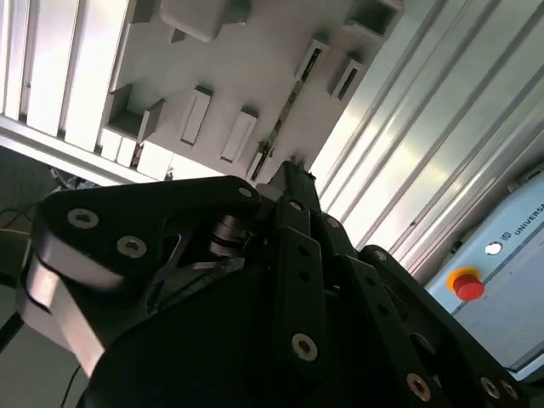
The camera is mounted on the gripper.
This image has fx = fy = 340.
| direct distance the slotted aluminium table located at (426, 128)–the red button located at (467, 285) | 0.17 m |
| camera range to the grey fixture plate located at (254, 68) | 0.31 m |
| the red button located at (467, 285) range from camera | 0.36 m |
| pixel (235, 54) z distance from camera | 0.30 m |
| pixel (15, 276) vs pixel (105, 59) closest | Pixel (105, 59) |
